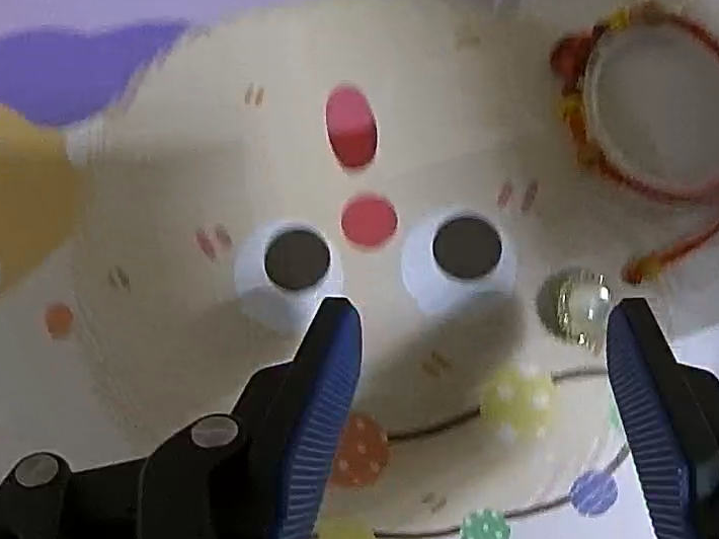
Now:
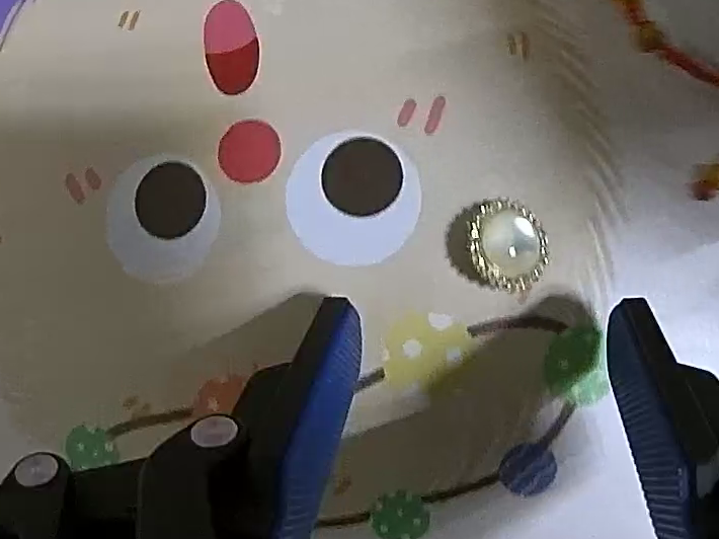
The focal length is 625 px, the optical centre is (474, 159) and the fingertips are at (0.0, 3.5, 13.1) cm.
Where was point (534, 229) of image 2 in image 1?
[608, 295]
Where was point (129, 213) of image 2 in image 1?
[258, 269]
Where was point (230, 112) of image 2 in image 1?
[351, 186]
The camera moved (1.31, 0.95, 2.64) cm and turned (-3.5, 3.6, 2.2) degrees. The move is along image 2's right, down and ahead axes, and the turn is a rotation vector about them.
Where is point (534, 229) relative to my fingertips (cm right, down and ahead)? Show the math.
Same point in image 1: (608, 295)
Lens distortion: too large to triangulate
Estimated depth ~ 13.6 cm
Right of the camera = (x - centre x) * depth / focal length = (534 - 474) * 13.6 / 625 = 1.3 cm
Down from the camera = (y - centre y) * depth / focal length = (229 - 159) * 13.6 / 625 = 1.5 cm
From the fingertips = (right, down, depth) - fingertips = (1.3, 1.5, 13.6) - (0.0, 3.5, 13.1) = (1.3, -2.0, 0.5) cm
Between the fingers? maybe
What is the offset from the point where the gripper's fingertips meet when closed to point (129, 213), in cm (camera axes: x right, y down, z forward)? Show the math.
Same point in image 1: (258, 269)
Lens distortion: too large to triangulate
Estimated depth ~ 12.6 cm
Right of the camera ~ -7.9 cm
Down from the camera ~ 1.2 cm
From the fingertips = (right, down, depth) - fingertips = (-7.9, 1.2, 12.6) - (0.0, 3.5, 13.1) = (-7.9, -2.3, -0.5) cm
Between the fingers? no
